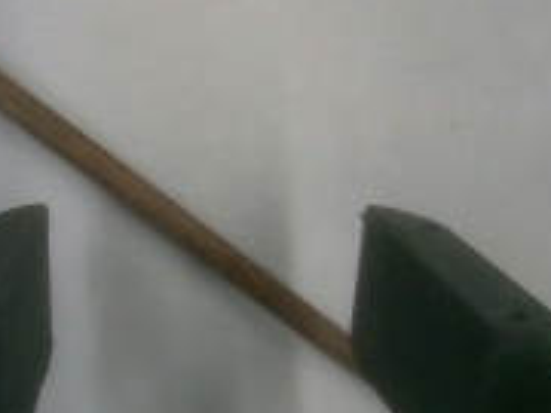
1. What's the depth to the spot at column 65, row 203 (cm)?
Roughly 12.2 centimetres.
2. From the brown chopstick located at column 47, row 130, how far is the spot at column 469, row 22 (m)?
They're about 0.087 metres apart.
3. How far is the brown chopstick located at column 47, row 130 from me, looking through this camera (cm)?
The depth is 11.8 centimetres.
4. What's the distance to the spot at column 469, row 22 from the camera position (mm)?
It's about 143 millimetres away.
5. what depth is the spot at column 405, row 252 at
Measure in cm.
9.0 centimetres from the camera.
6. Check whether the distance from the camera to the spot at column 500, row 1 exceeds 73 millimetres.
yes
